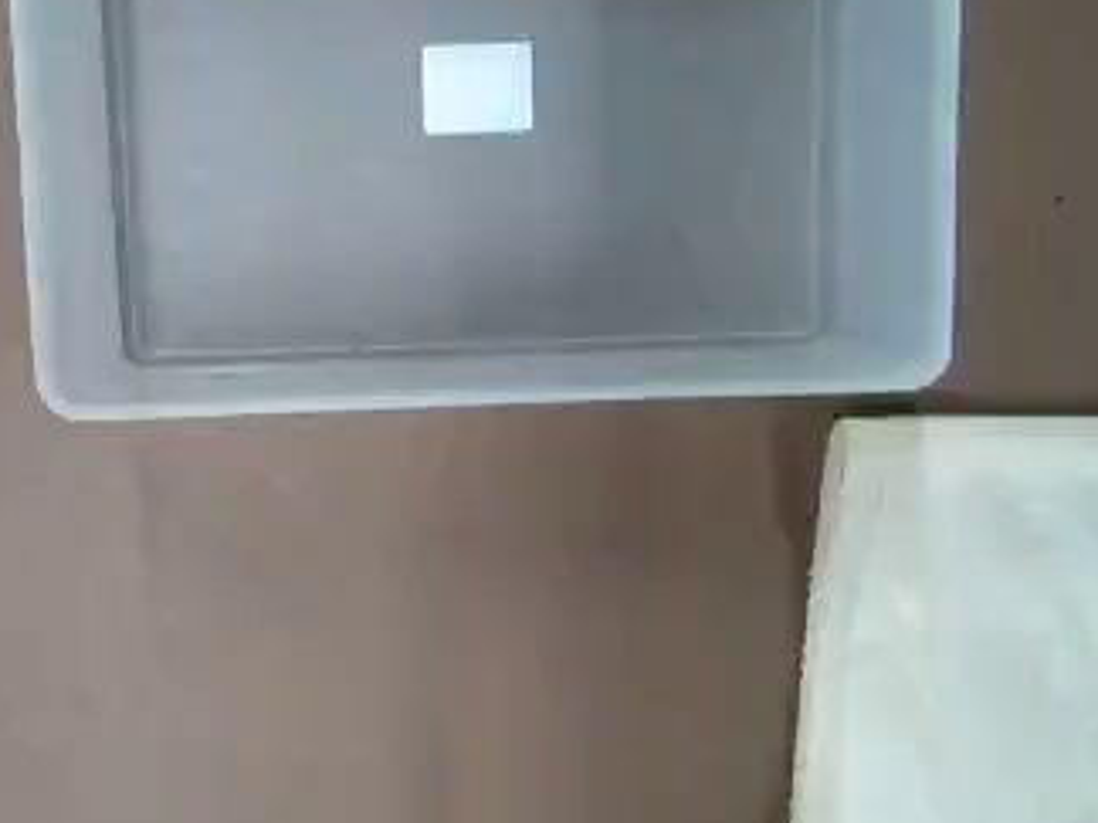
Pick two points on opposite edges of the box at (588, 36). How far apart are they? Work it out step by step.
Actual size ≈ 32.6 cm
Edge pixels: (14, 60), (959, 21)
Size in pixels = √((959 − 14)² + (60 − 21)²) = 946 px
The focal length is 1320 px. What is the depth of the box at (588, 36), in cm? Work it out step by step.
Distance = focal length × actual size / size in pixels = 1320 × 32.6 / 946 = 45.5 cm
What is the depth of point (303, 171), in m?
0.55
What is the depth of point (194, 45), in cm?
54.7
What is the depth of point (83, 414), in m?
0.47
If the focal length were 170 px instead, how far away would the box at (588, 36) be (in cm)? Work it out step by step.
Distance = focal length × actual size / size in pixels = 170 × 32.6 / 946 = 5.9 cm
